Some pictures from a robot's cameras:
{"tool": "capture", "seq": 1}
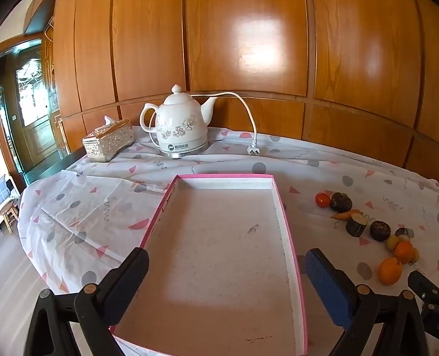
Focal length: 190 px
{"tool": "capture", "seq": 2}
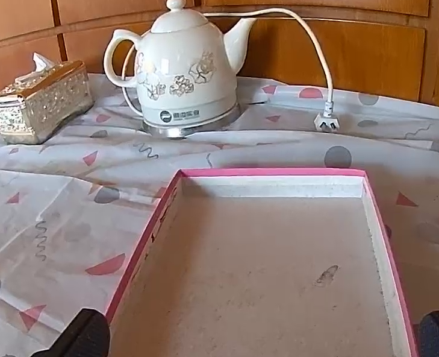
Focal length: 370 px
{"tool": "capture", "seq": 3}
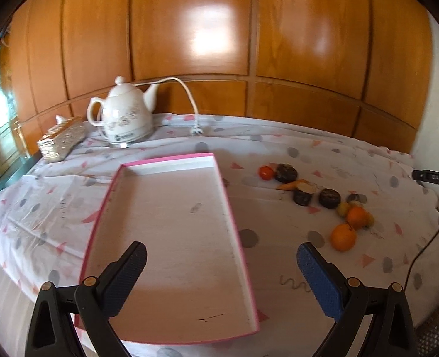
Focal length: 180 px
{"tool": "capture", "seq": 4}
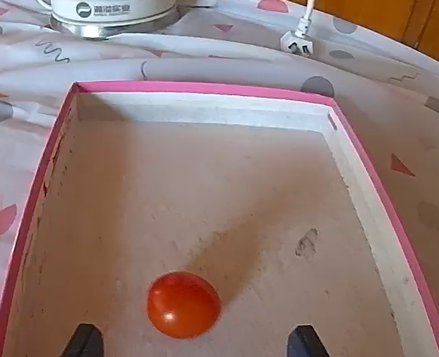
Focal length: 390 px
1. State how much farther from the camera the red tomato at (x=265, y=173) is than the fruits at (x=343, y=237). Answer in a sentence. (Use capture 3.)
The red tomato at (x=265, y=173) is farther by 5.2 inches.
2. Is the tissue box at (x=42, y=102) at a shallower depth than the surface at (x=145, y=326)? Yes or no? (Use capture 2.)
no
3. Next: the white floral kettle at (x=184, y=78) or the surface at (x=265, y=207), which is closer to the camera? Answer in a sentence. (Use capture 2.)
It's the surface at (x=265, y=207).
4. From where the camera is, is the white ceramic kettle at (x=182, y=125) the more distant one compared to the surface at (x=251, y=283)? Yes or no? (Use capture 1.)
yes
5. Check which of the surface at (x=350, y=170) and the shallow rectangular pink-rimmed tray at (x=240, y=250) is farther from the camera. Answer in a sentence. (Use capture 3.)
I think the surface at (x=350, y=170).
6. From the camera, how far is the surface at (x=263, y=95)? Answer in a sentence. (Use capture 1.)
It's about 20.1 inches away.
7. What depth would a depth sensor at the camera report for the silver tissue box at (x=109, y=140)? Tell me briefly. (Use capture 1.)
21.3 inches from the camera.
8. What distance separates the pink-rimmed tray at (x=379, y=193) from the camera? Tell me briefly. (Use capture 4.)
About 8.4 inches.
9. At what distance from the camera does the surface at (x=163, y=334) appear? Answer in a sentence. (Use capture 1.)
Its depth is about 5.4 inches.
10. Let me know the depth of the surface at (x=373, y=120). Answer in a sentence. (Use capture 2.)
I'd estimate 20.0 inches.
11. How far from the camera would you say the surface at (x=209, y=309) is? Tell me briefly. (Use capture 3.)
Looks like 5.9 inches.
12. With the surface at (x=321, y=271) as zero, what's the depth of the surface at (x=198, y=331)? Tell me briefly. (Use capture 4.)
Something like -1.9 inches.
